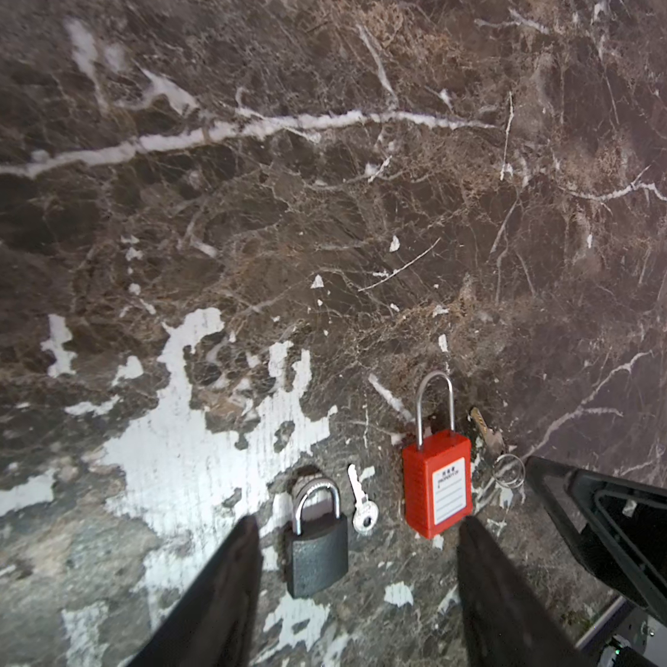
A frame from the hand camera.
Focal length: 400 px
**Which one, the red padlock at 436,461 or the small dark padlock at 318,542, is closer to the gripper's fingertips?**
the small dark padlock

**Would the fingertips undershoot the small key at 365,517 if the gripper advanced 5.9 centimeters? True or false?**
true

